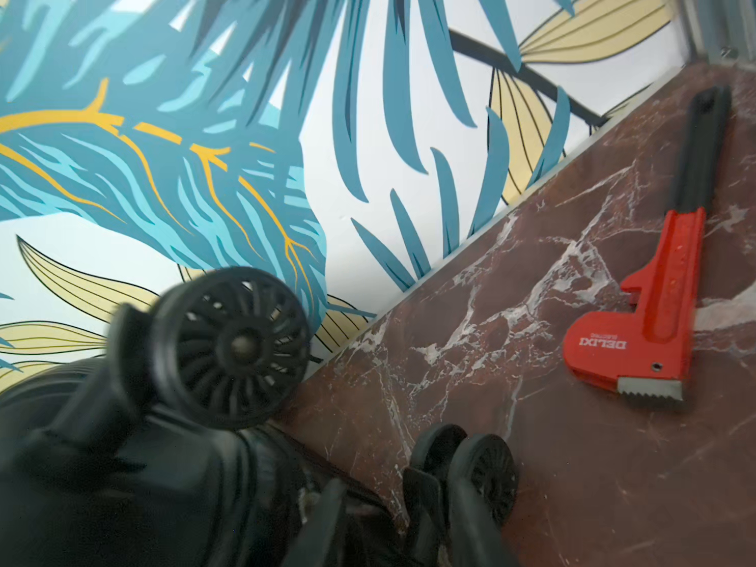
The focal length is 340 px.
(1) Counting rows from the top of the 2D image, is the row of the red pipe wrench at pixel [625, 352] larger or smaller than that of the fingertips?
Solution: smaller
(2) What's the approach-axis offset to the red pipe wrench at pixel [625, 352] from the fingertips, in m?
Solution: 0.091
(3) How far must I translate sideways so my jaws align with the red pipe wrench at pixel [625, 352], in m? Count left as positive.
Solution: -0.122
